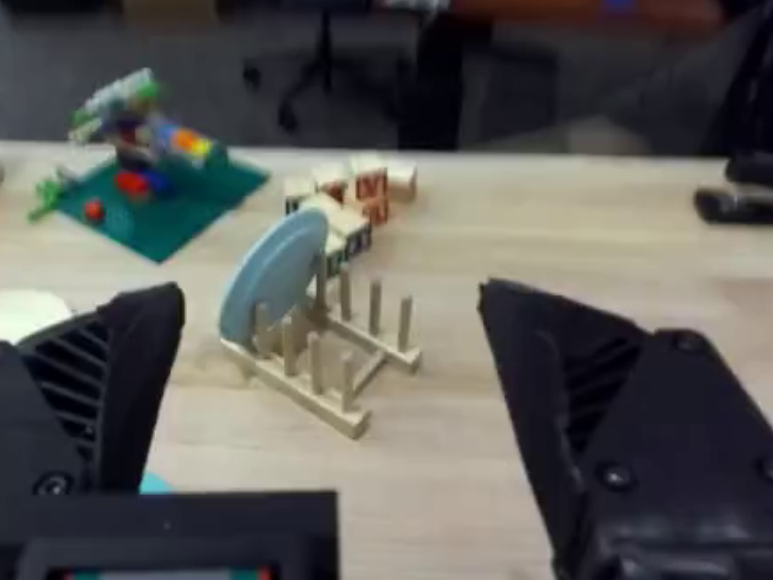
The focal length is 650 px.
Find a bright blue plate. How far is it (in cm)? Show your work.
Pixel: (274, 274)
Opposite edges: (239, 341), (309, 209)
Apparent size = sqrt((309 - 239)**2 + (341 - 209)**2) = 149 px
Real size ~ 10.3 cm
Distance from the camera = focal length * real size / apparent size = 650 * 10.3 / 149 = 44.9 cm
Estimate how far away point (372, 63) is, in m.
2.62
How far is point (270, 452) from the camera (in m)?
0.43
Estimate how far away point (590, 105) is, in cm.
240.6
